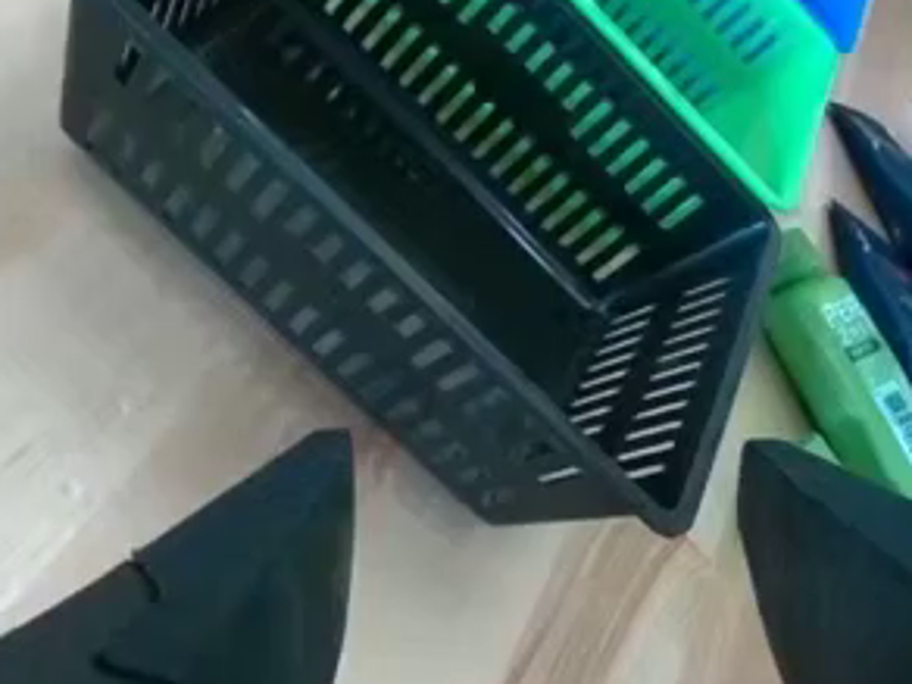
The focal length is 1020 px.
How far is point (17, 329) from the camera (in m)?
0.197
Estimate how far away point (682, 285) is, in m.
0.275
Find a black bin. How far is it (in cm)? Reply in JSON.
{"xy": [348, 98], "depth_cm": 27.9}
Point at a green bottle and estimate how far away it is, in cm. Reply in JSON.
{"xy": [847, 379], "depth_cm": 31.2}
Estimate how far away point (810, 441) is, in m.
0.325
